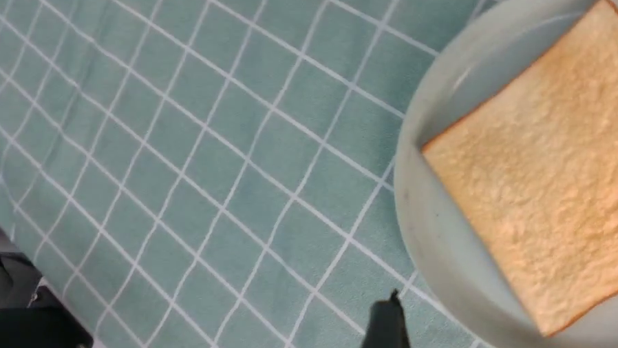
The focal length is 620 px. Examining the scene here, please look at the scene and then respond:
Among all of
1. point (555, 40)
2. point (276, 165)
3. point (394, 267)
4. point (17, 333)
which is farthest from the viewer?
point (17, 333)

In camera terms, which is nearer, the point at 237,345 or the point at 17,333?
the point at 237,345

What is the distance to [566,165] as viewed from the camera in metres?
0.278

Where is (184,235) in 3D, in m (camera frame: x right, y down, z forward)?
(-0.089, 0.044, 0.451)

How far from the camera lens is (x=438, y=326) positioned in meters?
0.336

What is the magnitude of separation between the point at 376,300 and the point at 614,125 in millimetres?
162

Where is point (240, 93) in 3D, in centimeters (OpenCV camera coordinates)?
(-4.7, -5.5, 43.6)

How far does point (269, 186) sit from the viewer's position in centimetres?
41.3

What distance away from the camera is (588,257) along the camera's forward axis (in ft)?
0.915

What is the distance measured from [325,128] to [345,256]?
0.081 meters

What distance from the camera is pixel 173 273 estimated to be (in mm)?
453

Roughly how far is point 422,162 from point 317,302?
0.365 feet

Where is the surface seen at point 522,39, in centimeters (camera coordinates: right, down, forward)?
(10.8, -6.8, 31.5)

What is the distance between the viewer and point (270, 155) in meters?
0.416

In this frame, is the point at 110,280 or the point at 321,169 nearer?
the point at 321,169

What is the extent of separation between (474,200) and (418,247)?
0.041 meters

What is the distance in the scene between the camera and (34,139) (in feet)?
1.852

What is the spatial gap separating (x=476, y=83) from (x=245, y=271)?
0.637 feet

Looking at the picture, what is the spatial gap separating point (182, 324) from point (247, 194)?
0.106 m

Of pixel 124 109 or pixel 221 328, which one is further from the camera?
pixel 124 109

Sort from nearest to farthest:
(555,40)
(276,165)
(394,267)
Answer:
(555,40)
(394,267)
(276,165)

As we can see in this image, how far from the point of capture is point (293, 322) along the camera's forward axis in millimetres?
390

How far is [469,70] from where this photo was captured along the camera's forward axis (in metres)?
0.331
